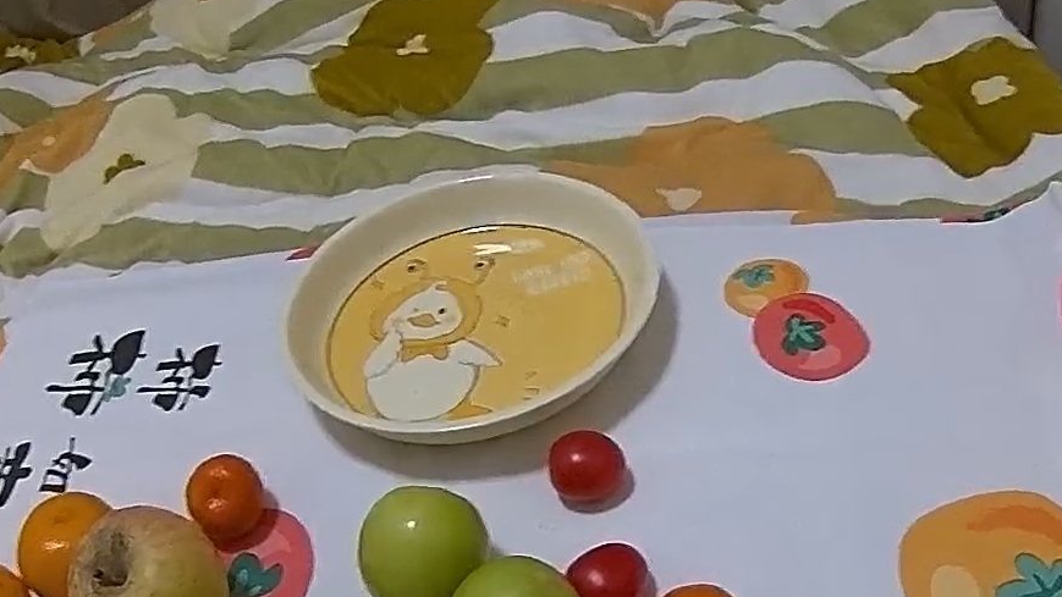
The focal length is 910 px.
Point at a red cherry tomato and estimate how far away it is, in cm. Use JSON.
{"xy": [584, 463], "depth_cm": 38.5}
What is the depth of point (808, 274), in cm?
49.0
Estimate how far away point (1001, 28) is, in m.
0.973
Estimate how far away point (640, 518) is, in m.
0.391
